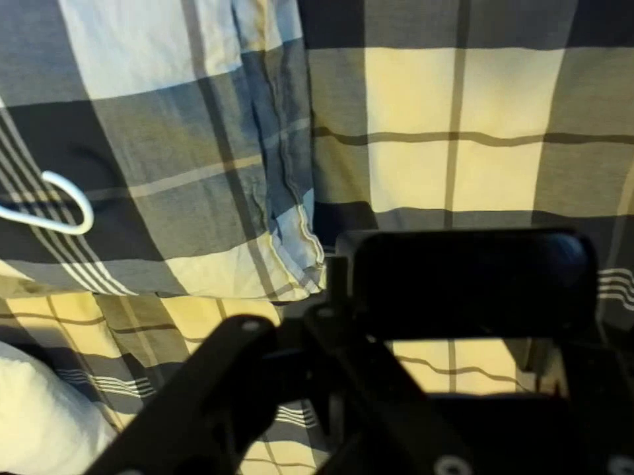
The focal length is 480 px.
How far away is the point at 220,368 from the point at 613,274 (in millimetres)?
485

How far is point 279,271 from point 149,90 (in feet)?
0.660

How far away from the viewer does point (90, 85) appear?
33.3 centimetres

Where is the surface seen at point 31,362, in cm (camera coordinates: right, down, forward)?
(-46.1, 20.2, 79.5)

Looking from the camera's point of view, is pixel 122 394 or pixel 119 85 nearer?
pixel 119 85

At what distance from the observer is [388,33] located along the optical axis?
392 millimetres

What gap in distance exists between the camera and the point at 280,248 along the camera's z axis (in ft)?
1.483

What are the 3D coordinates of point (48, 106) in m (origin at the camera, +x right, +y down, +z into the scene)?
(-0.185, -0.091, 0.340)

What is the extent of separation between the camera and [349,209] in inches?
19.93

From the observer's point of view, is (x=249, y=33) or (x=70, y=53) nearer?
(x=70, y=53)

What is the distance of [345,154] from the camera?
466 mm

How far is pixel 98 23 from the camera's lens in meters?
0.317

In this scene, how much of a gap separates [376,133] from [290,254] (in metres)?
0.140

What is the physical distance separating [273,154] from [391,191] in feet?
0.424

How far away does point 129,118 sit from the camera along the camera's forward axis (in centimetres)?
34.8

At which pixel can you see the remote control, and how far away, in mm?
(475,284), 114 mm

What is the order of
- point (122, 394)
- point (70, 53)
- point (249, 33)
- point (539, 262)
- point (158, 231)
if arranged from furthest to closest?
1. point (122, 394)
2. point (158, 231)
3. point (249, 33)
4. point (70, 53)
5. point (539, 262)

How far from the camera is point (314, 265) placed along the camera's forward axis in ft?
1.596
